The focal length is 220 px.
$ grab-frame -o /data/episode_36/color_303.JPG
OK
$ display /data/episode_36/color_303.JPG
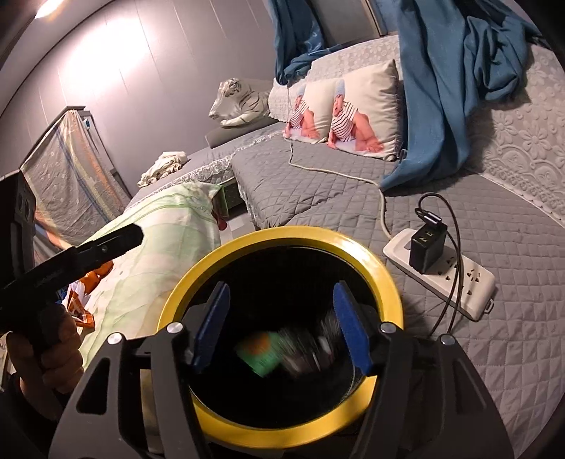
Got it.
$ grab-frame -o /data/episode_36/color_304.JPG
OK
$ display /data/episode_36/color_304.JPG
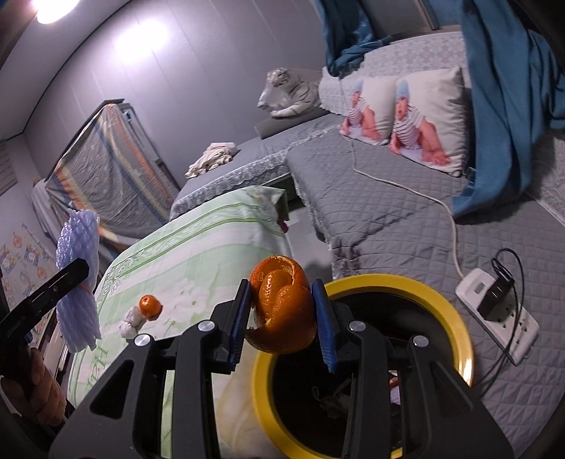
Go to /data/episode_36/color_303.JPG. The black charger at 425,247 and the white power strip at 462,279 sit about 3 in from each other.
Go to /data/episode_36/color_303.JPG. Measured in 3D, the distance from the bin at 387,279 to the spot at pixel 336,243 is 3 in.
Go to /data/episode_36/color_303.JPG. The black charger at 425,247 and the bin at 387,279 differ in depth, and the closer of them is the bin.
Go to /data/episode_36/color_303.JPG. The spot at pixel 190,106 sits 74 in from the camera.
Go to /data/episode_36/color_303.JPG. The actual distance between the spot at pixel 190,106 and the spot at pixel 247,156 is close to 55 in.
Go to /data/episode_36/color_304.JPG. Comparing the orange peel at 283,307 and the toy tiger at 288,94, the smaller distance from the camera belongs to the orange peel.
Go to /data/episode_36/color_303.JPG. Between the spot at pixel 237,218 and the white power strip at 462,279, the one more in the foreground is the white power strip at 462,279.
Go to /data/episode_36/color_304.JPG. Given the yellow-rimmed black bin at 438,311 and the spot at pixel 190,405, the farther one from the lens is the yellow-rimmed black bin at 438,311.
